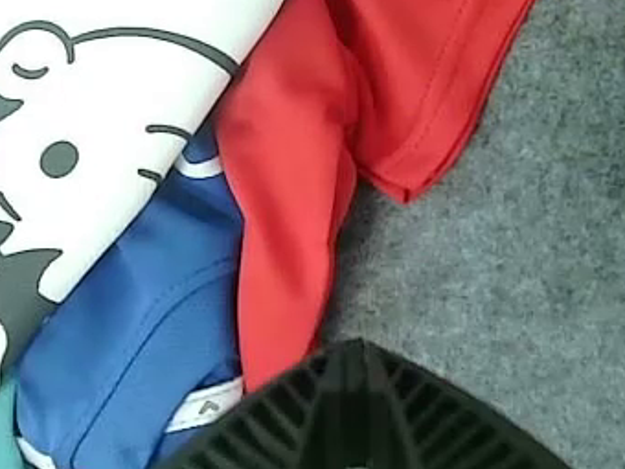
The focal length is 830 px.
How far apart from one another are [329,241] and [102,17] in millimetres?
88

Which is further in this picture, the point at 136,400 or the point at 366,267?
the point at 366,267

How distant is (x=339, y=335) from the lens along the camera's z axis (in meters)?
0.268

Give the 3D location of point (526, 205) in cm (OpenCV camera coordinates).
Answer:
(6.7, -0.9, 25.4)

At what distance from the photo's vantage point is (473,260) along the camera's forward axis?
25.8 centimetres

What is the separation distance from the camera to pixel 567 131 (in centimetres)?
25.0

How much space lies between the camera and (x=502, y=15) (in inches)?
9.81

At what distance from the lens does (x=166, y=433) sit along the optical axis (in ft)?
0.796

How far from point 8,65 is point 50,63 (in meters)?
0.012

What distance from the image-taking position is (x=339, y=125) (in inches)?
9.37

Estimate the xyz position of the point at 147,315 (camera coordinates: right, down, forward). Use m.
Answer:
(-0.046, 0.023, 0.242)

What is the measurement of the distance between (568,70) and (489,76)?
25 millimetres

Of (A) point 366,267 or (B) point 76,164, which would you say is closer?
(B) point 76,164

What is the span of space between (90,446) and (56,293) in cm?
4.4

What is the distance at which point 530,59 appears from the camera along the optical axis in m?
0.253

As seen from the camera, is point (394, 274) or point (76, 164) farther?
point (394, 274)

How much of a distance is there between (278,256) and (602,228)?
100mm

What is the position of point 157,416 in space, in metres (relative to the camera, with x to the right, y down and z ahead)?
(-0.043, 0.051, 0.242)

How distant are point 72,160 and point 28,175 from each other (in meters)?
0.012

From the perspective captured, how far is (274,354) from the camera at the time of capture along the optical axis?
0.792ft

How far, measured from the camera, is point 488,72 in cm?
25.1
